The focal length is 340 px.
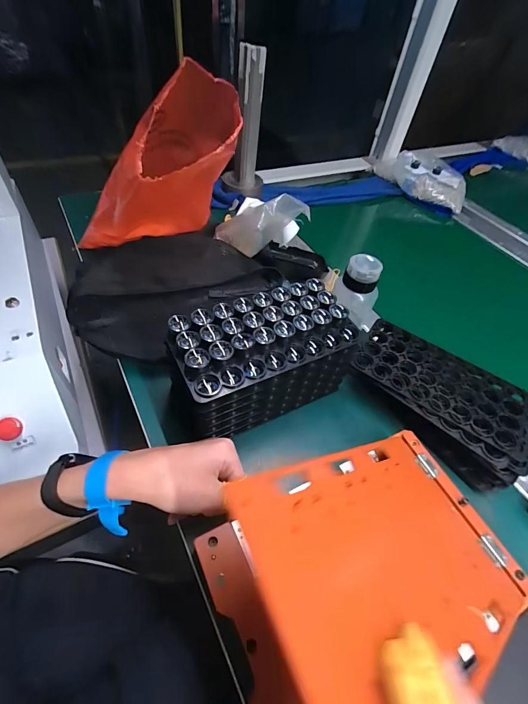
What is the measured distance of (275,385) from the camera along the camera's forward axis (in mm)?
343

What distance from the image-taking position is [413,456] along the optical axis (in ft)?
1.142

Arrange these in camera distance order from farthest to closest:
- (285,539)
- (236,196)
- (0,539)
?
(236,196), (0,539), (285,539)

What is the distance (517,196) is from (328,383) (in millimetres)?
1198

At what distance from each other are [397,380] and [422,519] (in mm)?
155

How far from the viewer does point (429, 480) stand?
33.1 centimetres

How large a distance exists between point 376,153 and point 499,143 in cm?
42.7

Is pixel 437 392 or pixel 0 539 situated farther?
pixel 437 392

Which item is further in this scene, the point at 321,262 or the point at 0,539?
the point at 321,262

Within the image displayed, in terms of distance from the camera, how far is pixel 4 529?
11.31 inches

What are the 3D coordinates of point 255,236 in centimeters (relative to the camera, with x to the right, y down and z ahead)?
(-1.4, -19.2, 55.9)

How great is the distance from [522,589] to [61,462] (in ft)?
1.368

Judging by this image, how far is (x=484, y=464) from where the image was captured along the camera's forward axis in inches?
14.64

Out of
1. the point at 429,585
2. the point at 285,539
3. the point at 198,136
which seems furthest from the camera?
the point at 198,136

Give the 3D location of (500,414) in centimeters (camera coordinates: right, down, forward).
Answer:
(26.5, 7.0, 37.6)

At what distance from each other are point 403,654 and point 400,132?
3.569 ft

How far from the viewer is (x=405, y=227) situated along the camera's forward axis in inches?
33.90

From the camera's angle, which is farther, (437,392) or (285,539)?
(437,392)

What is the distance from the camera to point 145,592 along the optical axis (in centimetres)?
45.5

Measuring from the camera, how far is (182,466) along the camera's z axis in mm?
292

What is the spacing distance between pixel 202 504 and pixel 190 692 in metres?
0.229

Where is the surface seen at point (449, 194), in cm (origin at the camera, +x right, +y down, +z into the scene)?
(44.1, -37.6, 79.9)

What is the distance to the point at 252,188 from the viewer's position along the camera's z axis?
727 mm
